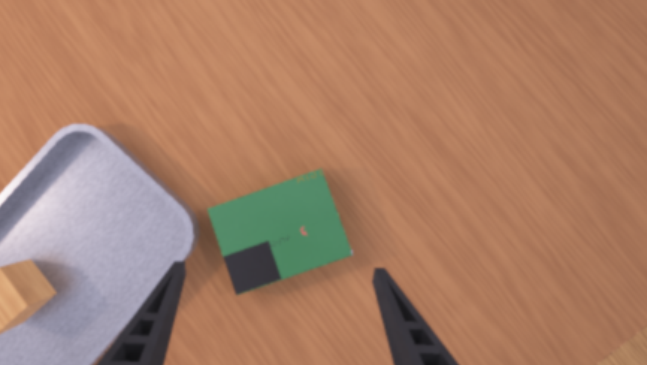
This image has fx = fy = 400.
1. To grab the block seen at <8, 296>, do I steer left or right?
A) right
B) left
B
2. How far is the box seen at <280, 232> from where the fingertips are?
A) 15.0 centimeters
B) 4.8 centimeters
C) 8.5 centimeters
A
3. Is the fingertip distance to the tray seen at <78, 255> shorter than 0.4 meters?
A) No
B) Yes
B
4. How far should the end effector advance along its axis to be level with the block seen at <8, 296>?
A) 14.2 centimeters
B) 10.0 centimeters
B
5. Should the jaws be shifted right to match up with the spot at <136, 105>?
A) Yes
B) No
B
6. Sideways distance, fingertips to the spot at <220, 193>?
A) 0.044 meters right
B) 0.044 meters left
B
